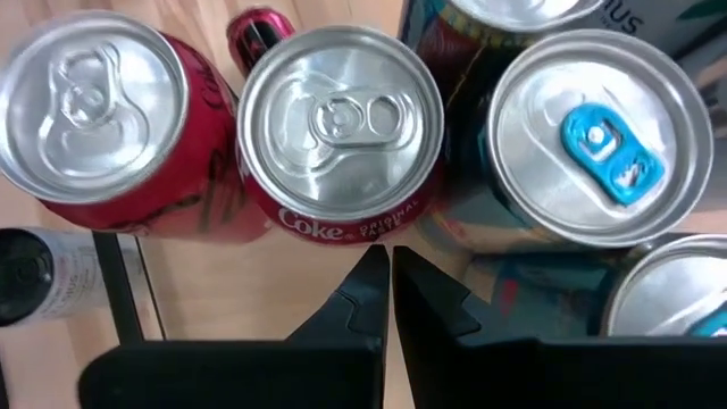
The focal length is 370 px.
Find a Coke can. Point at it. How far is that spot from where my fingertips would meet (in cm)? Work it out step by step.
Where the fingertips would meet: pixel (396, 264), depth ≈ 10.9 cm
Coke can: pixel (339, 131), depth ≈ 9.4 cm
Forward = object depth - fingertip depth = 9.4 - 10.9 = -1.5 cm
Right of the fingertips ≈ -1.6 cm
Down from the fingertips ≈ -3.7 cm
Straight-line distance = √(forward² + right² + down²) = √((-1.5)² + (-1.6)² + (-3.7)²) = 4.3 cm
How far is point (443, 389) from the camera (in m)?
0.062
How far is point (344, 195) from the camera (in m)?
0.095
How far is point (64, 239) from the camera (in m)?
0.219
